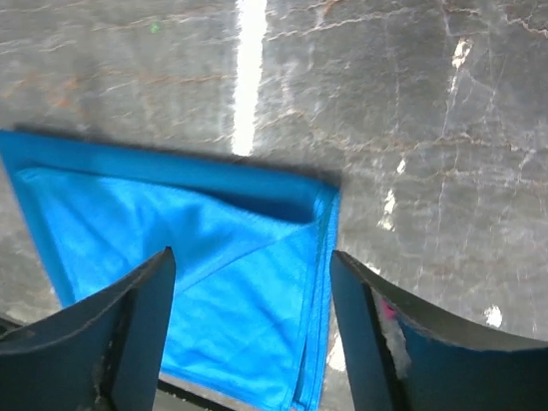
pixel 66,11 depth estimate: 21.2 centimetres.
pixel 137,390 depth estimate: 10.1 centimetres.
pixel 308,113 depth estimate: 20.4 centimetres.
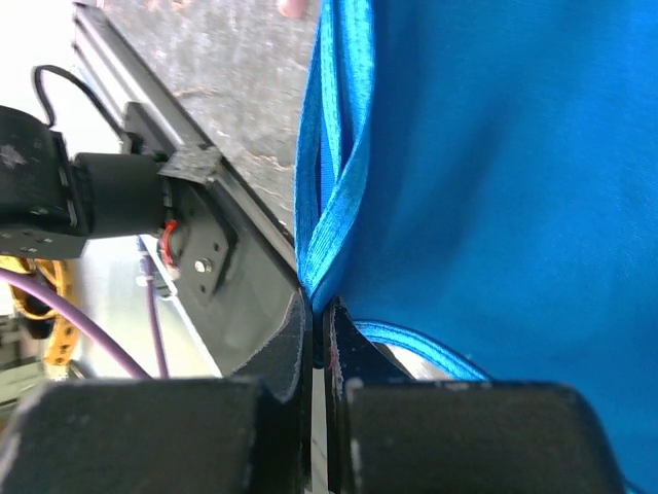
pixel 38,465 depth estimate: 3.0 centimetres.
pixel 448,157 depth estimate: 15.0 centimetres.
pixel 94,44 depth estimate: 43.9 centimetres.
